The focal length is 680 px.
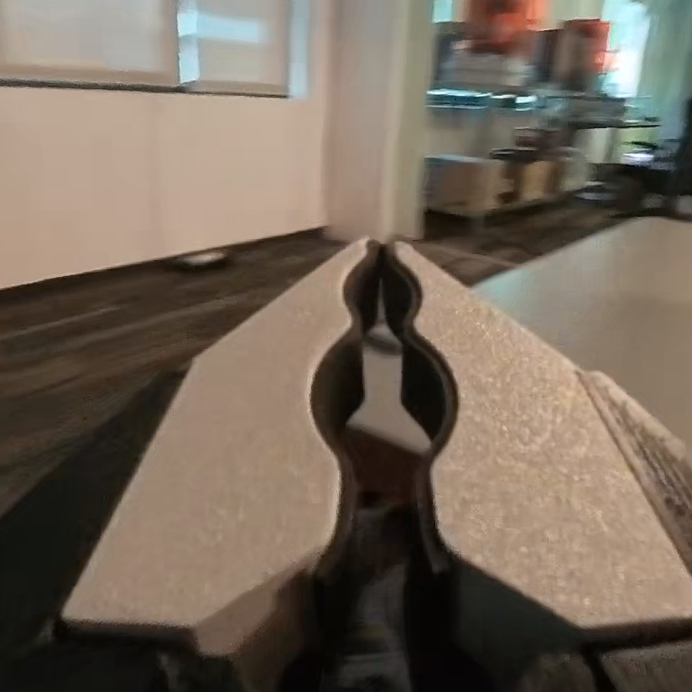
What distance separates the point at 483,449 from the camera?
0.084 metres

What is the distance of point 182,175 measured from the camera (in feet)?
9.888

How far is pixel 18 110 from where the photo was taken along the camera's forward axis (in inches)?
94.68

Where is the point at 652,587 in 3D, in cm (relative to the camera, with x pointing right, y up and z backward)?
(3.1, -2.4, -6.7)

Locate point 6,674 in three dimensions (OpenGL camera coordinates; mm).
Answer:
(-30, -29, -64)

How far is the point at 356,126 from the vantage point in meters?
3.574

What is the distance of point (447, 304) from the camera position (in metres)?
0.110

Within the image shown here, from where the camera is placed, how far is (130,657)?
0.065 meters

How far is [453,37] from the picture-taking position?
375.0cm

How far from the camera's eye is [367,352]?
0.399 m

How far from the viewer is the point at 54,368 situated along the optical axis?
79.98 inches
